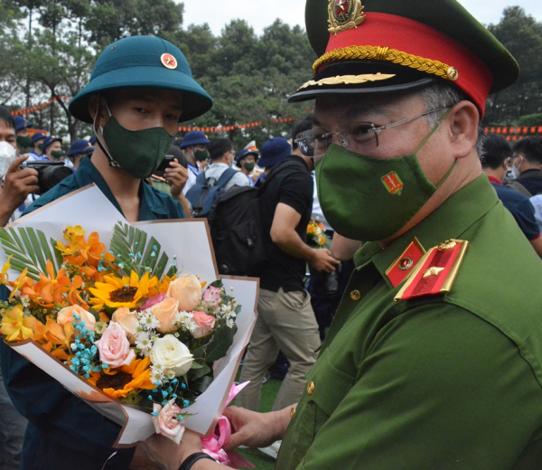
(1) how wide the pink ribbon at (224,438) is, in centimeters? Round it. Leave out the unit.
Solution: 11
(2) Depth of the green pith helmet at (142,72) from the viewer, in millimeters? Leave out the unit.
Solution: 1646
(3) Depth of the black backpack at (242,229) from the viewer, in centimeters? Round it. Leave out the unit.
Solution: 272
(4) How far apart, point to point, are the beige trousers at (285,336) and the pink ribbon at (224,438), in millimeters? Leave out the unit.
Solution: 1264
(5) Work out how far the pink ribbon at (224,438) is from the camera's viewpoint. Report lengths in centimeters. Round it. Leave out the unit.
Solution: 146
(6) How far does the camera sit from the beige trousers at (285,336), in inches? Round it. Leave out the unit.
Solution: 107
